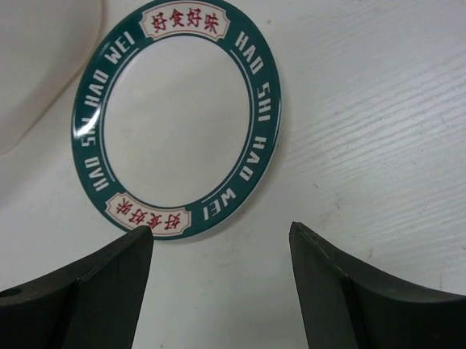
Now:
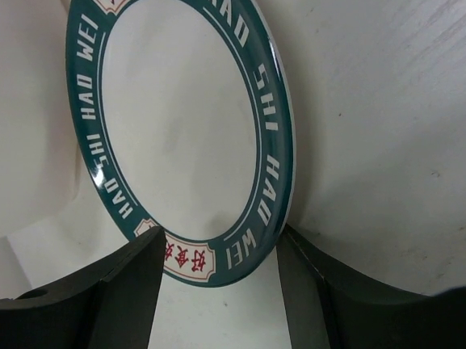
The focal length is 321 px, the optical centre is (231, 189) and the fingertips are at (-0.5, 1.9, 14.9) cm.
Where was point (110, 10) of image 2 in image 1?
[150, 36]
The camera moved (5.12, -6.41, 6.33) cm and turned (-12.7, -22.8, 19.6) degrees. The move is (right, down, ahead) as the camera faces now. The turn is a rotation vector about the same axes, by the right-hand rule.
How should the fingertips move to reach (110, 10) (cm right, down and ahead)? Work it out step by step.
Same point in image 1: (150, 36)
Lens distortion: small
Corrected for the turn = (150, 36) rotated by (12.7, 22.8, -19.6) degrees = (213, -32)
Disparity in x = 213 − 110 = 103 px
Pixels from centre = 213 − 231 = -18 px
Depth = (focal length × move right − pixels from centre × move ahead) ÷ disparity = (321 × 5.12 − (-18) × 6.33) ÷ 103 = (1643.52 − (-113.94)) ÷ 103 = 1757.46 ÷ 103 = 17.1 cm
Right of the camera ≈ -6.5 cm
Down from the camera ≈ -9.7 cm
From the fingertips = (right, down, depth) − fingertips = (-6.5, -9.7, 17.1) − (-0.5, 1.9, 14.9) = (-6.0, -11.6, 2.2) cm
Between the fingers? no
